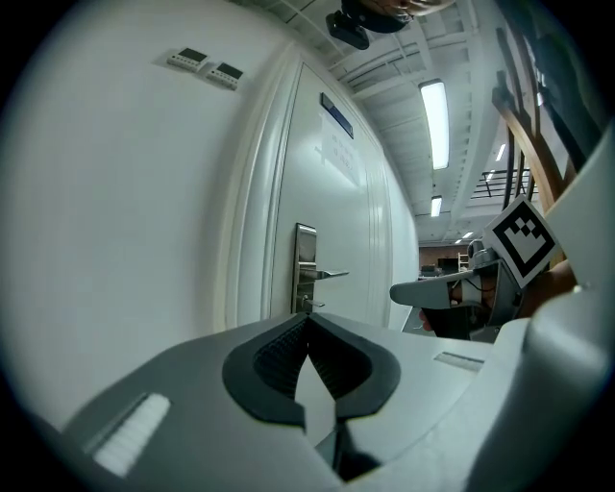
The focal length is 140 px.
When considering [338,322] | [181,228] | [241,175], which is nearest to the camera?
[338,322]

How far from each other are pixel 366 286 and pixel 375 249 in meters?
0.219

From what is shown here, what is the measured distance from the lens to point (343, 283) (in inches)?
19.91

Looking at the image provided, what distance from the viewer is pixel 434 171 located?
5.584ft

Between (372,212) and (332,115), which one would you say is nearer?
(332,115)

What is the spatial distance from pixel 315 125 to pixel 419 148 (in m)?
1.846

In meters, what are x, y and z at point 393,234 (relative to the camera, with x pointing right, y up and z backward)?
(0.732, 0.072, -1.139)

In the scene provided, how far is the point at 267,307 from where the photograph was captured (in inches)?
11.25

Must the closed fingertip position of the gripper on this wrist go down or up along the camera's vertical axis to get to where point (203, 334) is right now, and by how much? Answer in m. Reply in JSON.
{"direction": "down", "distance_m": 0.099}

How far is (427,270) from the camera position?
369.1 cm

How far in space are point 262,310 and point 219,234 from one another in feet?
0.560

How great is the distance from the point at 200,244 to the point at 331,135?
59.8 cm

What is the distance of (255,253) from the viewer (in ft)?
0.868

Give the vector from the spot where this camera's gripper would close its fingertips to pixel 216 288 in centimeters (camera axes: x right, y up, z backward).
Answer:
(-15.9, -2.2, -10.2)

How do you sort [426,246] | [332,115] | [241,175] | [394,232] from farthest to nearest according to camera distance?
[426,246] → [394,232] → [332,115] → [241,175]

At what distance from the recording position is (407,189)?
93.78 inches

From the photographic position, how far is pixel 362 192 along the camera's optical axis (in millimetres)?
680

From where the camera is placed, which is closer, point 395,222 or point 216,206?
point 216,206

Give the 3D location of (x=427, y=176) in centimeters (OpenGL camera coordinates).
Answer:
(196.0, 110.4, -187.0)

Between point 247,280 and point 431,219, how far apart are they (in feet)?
14.883

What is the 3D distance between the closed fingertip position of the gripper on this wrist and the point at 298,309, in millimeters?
255

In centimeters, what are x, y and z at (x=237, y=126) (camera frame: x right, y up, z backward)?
(-14.7, 24.6, -23.8)

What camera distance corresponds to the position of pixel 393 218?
119.1 cm

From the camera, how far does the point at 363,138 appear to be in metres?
0.805

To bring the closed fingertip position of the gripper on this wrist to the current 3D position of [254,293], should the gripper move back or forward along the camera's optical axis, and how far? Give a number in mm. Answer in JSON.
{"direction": "forward", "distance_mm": 148}

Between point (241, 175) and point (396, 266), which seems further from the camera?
point (396, 266)

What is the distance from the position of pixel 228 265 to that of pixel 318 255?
25.2 centimetres
